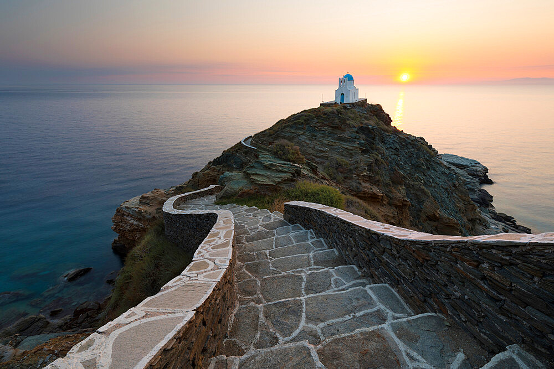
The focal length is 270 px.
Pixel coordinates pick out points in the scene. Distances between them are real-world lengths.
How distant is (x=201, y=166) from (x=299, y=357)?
4948 cm

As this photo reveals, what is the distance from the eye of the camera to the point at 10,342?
32.0ft

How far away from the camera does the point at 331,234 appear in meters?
5.82

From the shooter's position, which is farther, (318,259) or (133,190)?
(133,190)

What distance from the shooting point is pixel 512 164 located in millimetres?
52469

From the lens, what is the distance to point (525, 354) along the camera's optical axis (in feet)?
6.63

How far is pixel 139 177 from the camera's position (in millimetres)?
40719

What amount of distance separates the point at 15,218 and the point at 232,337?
3514 cm

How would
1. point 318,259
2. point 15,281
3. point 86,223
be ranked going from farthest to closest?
point 86,223 > point 15,281 > point 318,259

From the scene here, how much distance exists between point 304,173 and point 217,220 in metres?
6.78

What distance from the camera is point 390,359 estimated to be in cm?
247

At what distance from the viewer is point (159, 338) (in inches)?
77.4

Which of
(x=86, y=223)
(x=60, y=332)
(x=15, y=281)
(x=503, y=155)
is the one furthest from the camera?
(x=503, y=155)

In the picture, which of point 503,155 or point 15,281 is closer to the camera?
point 15,281

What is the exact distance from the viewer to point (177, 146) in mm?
61812

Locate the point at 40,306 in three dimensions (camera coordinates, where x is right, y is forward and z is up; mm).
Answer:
(-12792, 14375, -6629)

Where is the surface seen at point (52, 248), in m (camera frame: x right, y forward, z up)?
(-18.11, 21.41, -5.18)

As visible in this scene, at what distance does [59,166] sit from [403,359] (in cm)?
5701

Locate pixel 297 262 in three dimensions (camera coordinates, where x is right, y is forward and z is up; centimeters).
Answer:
(40, 519, -153)

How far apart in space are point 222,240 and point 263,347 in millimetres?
2570

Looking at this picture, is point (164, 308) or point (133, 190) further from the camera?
point (133, 190)

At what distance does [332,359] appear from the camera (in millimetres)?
2529

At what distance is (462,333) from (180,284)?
3.01 m
